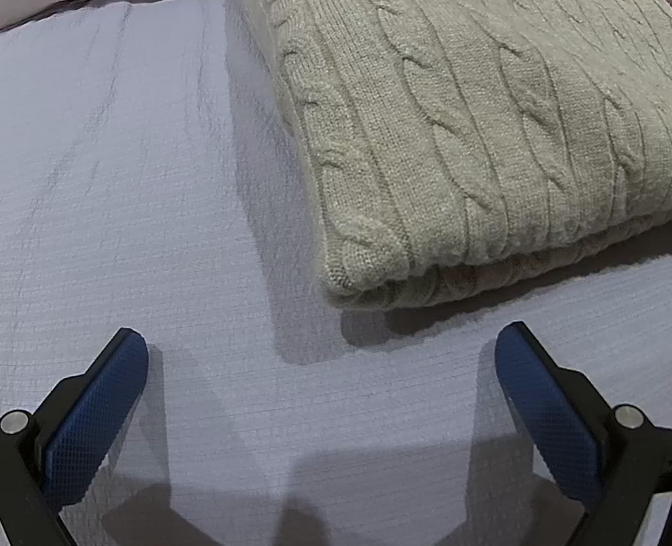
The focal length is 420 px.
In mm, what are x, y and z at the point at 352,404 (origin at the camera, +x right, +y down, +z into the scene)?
(4, 33, 100)

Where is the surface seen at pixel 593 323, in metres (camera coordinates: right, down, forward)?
(0.080, 0.018, 0.114)

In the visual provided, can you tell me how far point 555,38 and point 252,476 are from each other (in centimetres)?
15.2

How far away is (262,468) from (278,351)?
0.100 ft

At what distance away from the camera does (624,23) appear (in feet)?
0.402

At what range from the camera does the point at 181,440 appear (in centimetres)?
9.4

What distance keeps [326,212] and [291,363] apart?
4.1 cm

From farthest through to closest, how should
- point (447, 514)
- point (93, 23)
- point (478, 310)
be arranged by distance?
point (93, 23) > point (478, 310) > point (447, 514)

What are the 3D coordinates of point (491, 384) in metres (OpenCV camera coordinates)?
(0.041, 0.030, 0.104)

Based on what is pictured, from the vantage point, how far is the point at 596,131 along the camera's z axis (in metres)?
0.094

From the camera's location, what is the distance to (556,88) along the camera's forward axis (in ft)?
0.308

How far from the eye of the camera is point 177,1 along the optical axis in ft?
0.667

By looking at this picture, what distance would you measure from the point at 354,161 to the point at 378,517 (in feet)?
0.271

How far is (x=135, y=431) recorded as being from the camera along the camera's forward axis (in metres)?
0.094

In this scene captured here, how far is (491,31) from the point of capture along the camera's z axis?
0.097m

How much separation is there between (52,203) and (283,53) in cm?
9.9

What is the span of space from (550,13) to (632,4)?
2.73 inches

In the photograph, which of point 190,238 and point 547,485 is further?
point 190,238

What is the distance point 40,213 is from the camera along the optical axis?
0.123 m

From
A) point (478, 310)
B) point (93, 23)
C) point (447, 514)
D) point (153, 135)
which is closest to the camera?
point (447, 514)

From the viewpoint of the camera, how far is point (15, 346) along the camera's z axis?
0.098 m

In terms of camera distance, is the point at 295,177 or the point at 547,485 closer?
the point at 547,485

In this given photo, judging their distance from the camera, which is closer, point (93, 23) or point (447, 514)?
point (447, 514)
